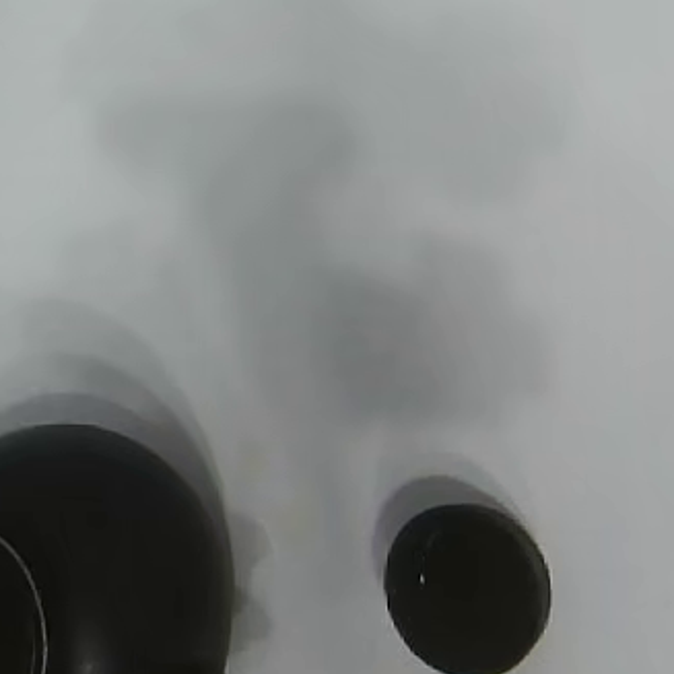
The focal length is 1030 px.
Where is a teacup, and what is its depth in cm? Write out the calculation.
Pixel: (466, 588)
Edge pixels: (384, 579), (549, 579)
Size in pixels = 549 - 384 = 165 px
True size: about 5.3 cm
Distance from the camera = focal length * true size / size in pixels = 1030 * 5.3 / 165 = 33.1 cm
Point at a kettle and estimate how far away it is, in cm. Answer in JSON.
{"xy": [81, 576], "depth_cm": 31.8}
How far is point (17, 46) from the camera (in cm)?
47.4
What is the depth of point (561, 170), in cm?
35.8
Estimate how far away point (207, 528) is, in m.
0.36
